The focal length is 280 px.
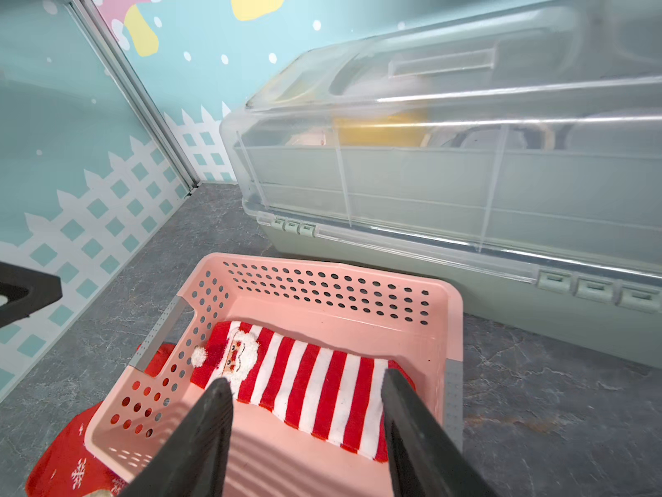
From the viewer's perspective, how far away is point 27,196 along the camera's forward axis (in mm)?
428

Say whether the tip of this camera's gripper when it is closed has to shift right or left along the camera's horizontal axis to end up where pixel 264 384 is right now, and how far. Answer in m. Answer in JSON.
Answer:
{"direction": "left", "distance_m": 0.063}

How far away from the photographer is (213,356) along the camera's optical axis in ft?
1.074

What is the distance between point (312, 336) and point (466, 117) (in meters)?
0.259

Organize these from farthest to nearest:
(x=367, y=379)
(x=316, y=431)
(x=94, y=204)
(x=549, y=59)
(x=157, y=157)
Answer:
(x=157, y=157) → (x=94, y=204) → (x=367, y=379) → (x=316, y=431) → (x=549, y=59)

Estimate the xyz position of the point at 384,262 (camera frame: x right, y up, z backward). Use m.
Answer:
(0.054, -0.013, -0.296)

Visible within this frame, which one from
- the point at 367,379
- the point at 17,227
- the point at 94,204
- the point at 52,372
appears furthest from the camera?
the point at 94,204

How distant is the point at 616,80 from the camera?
16.8cm

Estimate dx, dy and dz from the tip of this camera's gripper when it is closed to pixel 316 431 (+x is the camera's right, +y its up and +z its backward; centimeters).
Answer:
(-0.5, -11.0, -16.6)

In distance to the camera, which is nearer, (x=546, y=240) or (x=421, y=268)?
(x=546, y=240)

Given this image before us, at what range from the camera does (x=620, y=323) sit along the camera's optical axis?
0.236 m

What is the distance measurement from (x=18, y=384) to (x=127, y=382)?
0.314 meters

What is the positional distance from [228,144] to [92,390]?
0.369m

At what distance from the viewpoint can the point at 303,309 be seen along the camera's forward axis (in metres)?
0.366

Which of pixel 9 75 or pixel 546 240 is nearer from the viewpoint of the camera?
pixel 546 240

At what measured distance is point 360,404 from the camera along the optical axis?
269mm

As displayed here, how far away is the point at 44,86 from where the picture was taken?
1.414 ft

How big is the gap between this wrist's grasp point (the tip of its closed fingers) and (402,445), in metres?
0.033

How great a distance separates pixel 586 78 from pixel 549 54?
45mm

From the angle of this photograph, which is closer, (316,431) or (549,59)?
(549,59)

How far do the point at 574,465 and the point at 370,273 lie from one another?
0.657 feet

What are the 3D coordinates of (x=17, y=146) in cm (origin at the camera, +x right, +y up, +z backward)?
(-53.1, 16.0, -40.8)

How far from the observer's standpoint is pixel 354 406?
0.884 ft

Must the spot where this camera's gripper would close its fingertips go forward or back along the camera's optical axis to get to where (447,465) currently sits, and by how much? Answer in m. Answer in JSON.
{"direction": "back", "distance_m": 0.031}

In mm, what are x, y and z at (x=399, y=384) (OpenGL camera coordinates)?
(21, -40, -92)

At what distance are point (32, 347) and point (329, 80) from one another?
0.662 meters

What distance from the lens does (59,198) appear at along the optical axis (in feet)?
1.538
